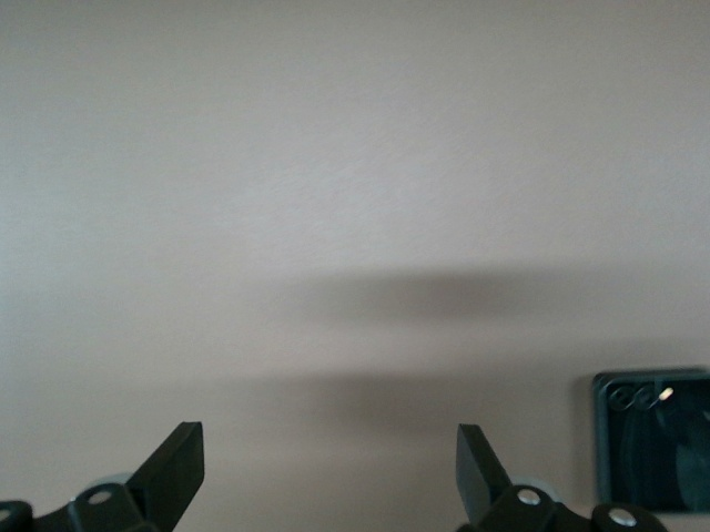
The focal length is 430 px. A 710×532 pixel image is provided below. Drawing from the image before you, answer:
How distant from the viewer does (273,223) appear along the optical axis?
26.9 cm

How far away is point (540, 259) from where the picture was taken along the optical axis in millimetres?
256

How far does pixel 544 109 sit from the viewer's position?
24.9 cm

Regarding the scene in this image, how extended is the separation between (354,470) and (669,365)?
0.203 metres

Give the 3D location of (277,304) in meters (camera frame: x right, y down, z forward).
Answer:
(-0.051, 0.021, 0.273)

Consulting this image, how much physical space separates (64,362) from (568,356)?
329 mm

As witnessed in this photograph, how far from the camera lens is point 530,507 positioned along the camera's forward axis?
0.326ft

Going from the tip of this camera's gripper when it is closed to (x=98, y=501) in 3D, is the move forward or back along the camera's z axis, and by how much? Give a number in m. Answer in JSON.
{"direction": "back", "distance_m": 0.062}

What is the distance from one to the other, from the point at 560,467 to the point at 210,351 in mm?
234

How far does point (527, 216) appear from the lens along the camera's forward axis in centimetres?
25.5

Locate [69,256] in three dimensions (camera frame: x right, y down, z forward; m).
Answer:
(-0.192, -0.010, 0.283)

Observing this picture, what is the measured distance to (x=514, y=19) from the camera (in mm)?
246

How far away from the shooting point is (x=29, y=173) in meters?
0.281

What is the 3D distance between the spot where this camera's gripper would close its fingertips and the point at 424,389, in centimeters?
11.7

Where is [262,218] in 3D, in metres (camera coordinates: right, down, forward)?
(-0.060, -0.033, 0.269)

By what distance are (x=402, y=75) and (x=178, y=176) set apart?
6.00 inches

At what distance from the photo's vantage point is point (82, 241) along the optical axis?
281 millimetres

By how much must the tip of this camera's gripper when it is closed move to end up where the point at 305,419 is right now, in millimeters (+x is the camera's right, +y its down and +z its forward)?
(-24, 34, 113)

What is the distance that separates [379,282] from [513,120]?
12.4cm

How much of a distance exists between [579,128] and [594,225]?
0.189ft

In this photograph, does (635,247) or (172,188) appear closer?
(635,247)

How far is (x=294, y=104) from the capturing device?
0.261 meters

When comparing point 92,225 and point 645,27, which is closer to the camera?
point 645,27

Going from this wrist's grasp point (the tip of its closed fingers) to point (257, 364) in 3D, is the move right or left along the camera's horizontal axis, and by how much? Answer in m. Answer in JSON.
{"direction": "left", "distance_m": 0.055}
